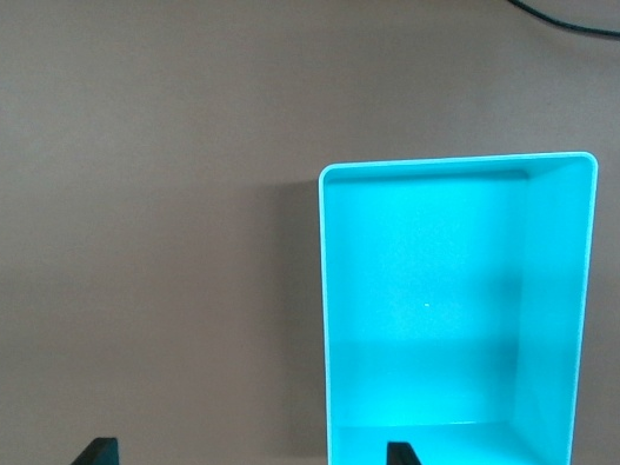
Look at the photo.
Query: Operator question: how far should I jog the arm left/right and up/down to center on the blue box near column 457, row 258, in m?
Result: Right 0.204 metres, up 0.049 metres
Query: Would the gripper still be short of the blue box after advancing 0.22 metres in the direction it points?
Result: Yes
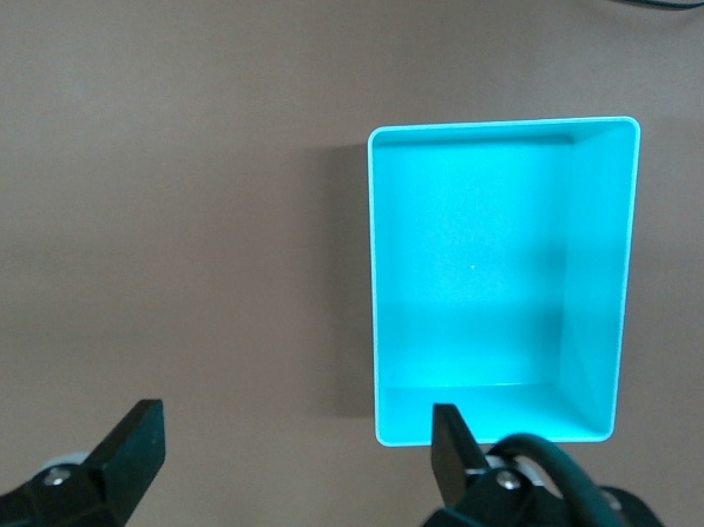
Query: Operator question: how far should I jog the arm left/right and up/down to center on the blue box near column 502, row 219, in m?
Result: Right 0.208 metres, up 0.048 metres
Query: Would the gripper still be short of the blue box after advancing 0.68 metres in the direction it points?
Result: No
